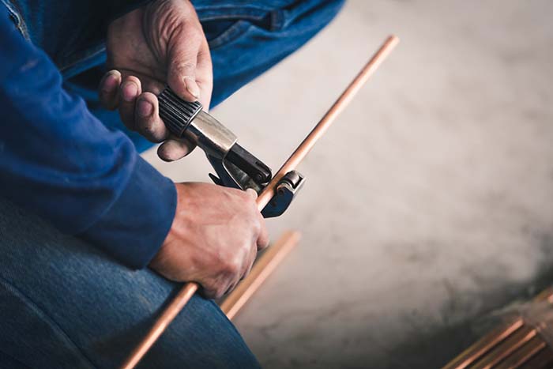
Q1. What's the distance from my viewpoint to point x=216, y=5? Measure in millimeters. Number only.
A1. 865

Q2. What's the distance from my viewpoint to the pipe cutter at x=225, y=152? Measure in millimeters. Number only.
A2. 721

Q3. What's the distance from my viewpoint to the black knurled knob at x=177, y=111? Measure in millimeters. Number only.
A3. 724

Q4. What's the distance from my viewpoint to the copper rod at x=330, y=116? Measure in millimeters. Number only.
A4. 763

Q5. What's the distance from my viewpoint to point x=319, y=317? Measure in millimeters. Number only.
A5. 1017

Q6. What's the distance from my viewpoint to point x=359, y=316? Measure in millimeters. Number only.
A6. 1027

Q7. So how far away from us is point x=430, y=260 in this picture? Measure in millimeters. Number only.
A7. 1099

